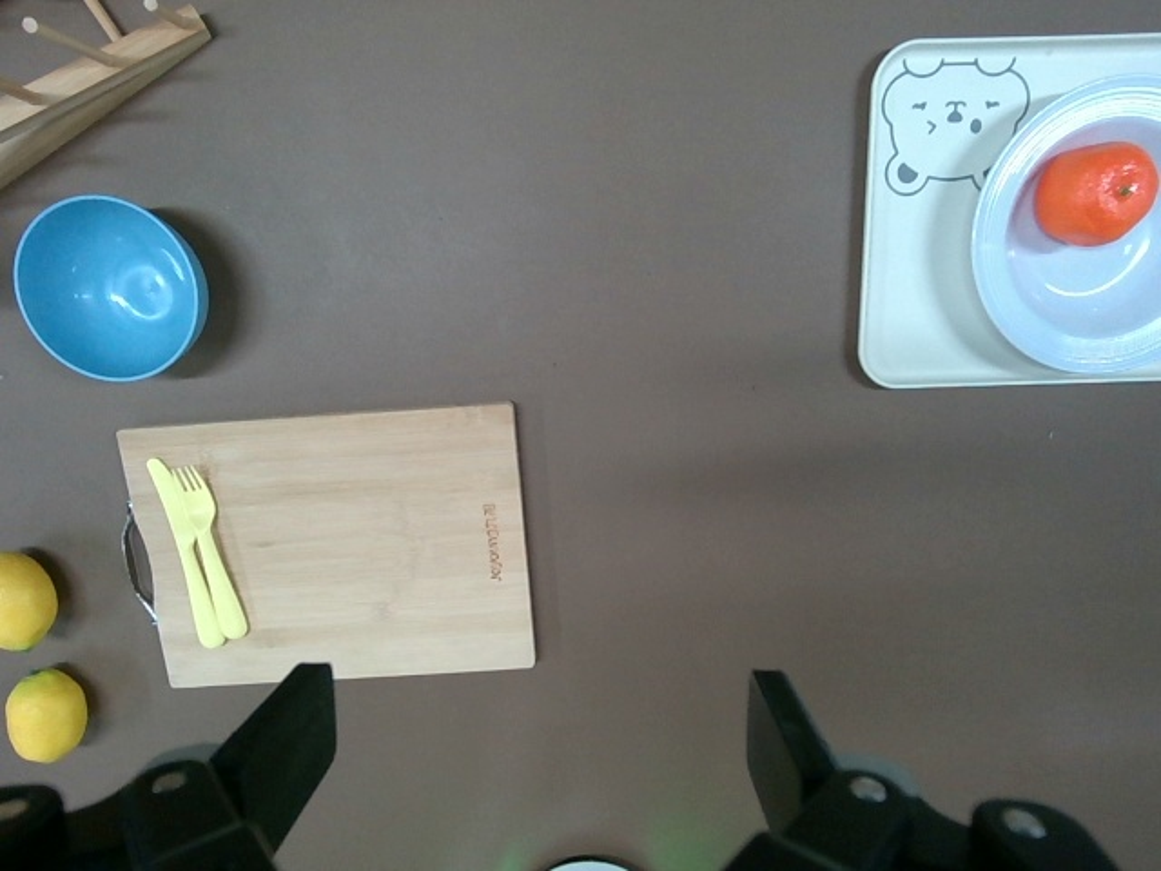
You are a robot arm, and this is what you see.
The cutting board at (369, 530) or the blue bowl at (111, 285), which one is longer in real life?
the cutting board
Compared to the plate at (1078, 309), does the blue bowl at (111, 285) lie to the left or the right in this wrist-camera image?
left
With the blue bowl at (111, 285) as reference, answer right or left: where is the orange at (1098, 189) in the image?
right
